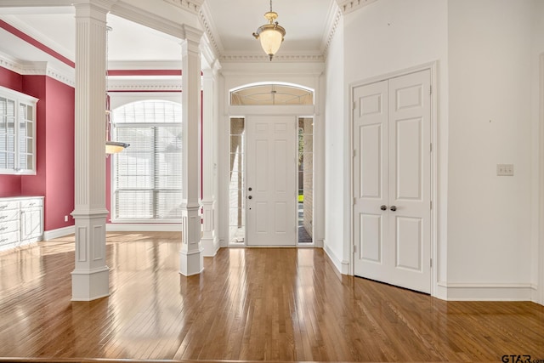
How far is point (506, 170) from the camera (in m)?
3.396
